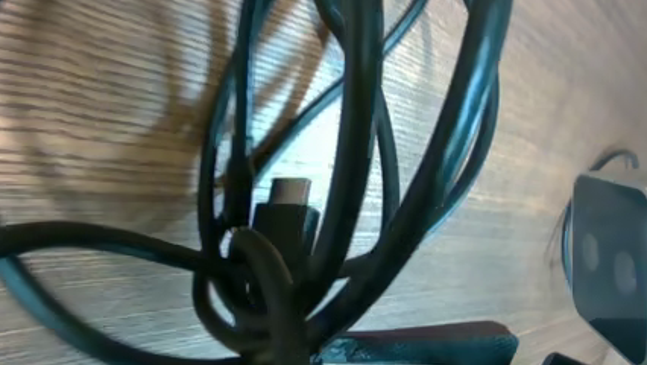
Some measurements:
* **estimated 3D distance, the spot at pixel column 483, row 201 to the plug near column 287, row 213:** 0.206 m.
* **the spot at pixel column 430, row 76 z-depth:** 0.244 m.
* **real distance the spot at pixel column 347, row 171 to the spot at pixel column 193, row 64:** 0.095 m.
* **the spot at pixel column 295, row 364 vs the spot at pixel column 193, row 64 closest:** The spot at pixel column 295, row 364.
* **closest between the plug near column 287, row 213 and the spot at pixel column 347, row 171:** The spot at pixel column 347, row 171.
